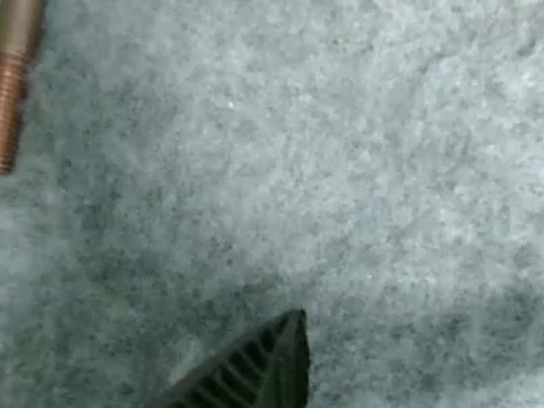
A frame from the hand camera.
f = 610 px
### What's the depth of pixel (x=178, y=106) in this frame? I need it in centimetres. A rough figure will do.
15 cm.

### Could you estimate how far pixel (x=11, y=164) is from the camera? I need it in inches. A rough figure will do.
6 in.

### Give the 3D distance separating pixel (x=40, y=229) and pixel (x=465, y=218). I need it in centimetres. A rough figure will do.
10 cm.

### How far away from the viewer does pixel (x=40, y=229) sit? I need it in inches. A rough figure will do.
6 in.

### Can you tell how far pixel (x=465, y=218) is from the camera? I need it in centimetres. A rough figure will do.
13 cm.

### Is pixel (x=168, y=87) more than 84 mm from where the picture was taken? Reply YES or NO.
YES.

